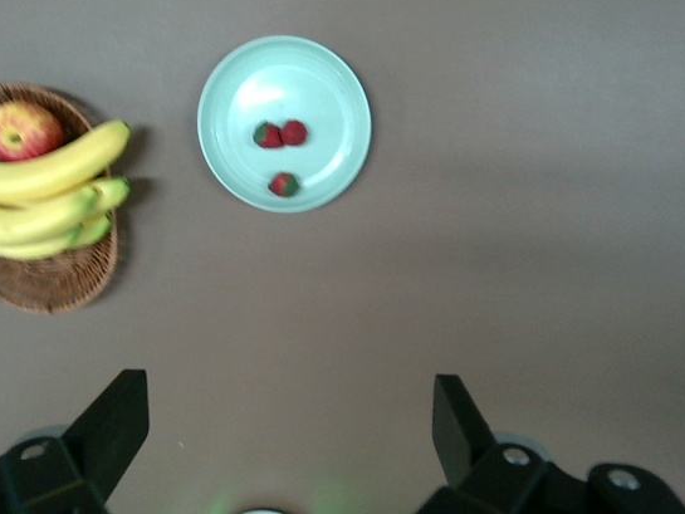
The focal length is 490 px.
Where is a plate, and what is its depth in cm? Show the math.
Position in the image: (274, 79)
Opposite edges: (284, 35), (284, 211)
Span in pixels = 211 − 35 = 176 px
Actual span ≈ 20.1 cm
Distance from the camera = focal length × actual span ÷ span in pixels = 490 × 20.1 ÷ 176 = 56.0 cm
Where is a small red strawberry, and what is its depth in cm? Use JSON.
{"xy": [283, 186], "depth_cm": 57.7}
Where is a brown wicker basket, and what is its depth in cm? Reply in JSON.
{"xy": [59, 284], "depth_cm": 61.8}
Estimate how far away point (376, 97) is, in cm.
57.4
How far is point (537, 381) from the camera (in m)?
0.65
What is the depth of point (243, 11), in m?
0.55
